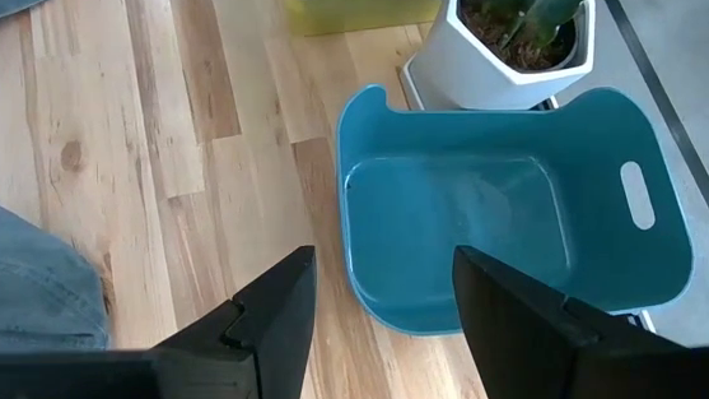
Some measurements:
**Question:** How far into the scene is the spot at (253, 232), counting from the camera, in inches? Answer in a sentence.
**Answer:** The distance from the camera to the spot at (253, 232) is 15.0 inches.

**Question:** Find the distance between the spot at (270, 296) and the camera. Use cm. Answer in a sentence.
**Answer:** Measured from the camera, the spot at (270, 296) is 7.5 centimetres away.

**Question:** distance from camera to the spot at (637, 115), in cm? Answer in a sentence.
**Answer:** From the lens, the spot at (637, 115) is about 35.3 centimetres away.

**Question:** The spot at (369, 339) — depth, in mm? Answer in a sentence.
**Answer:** Along the camera's viewing axis, the spot at (369, 339) is 374 millimetres out.

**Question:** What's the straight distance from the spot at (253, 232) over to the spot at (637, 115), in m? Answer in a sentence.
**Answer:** As the crow flies, the spot at (253, 232) to the spot at (637, 115) is 0.354 metres.

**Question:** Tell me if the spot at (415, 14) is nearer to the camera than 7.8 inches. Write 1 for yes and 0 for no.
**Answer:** 0

